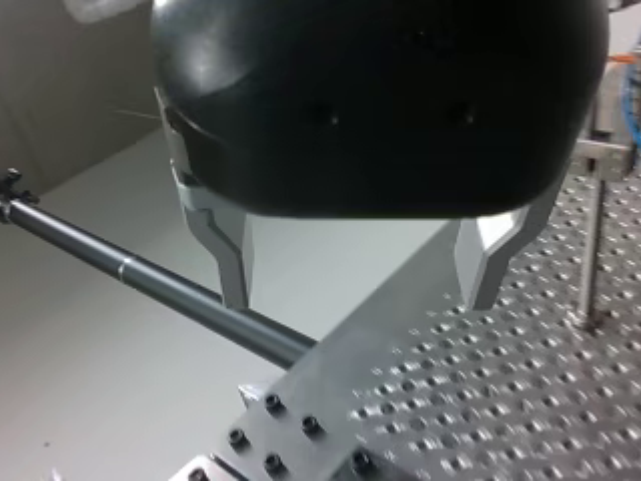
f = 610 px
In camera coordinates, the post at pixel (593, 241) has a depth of 0.3 m.
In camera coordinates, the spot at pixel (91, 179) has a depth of 2.5 m.
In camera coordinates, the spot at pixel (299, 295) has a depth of 1.6 m.
